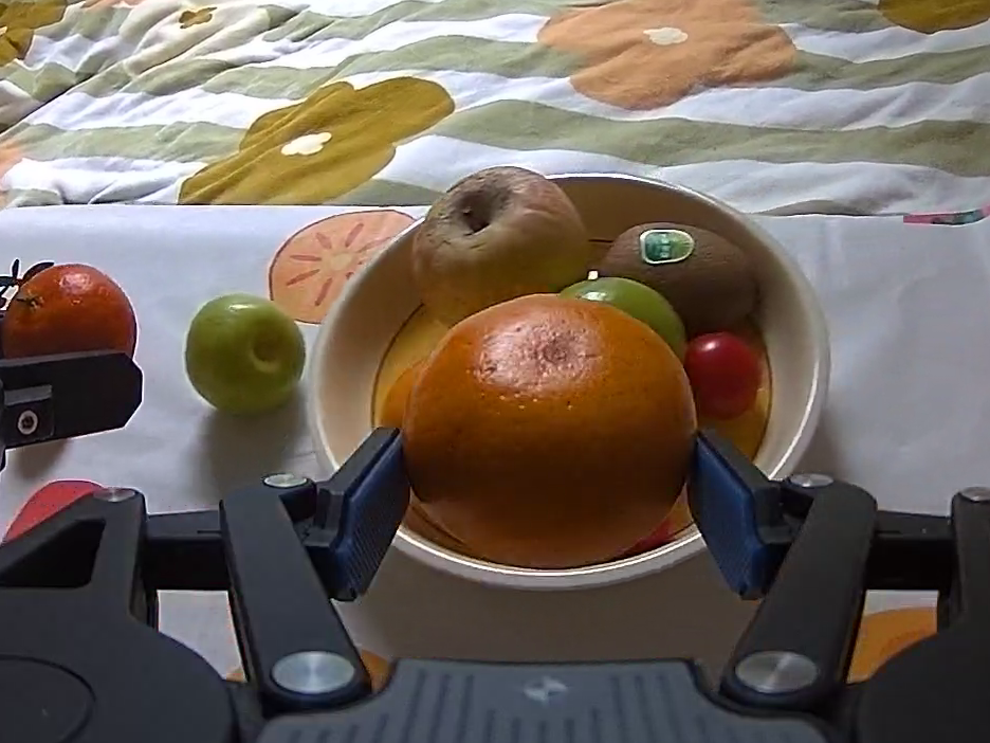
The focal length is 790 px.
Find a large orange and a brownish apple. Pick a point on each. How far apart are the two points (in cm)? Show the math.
Large orange: at (551, 416), depth ≈ 12.2 cm
Brownish apple: at (505, 234), depth ≈ 29.8 cm
Difference across the image ≈ 3.7 cm
Depth difference = 29.8 - 12.2 = 17.6 cm
Total distance = √(difference across the image² + depth difference²) = √(3.7² + 17.6²) = 18.0 cm
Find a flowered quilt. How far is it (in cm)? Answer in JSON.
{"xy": [769, 48], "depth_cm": 83.5}
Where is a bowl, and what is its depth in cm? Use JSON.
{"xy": [381, 296], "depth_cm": 34.3}
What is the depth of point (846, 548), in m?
0.079
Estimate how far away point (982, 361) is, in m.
0.297
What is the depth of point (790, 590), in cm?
7.1
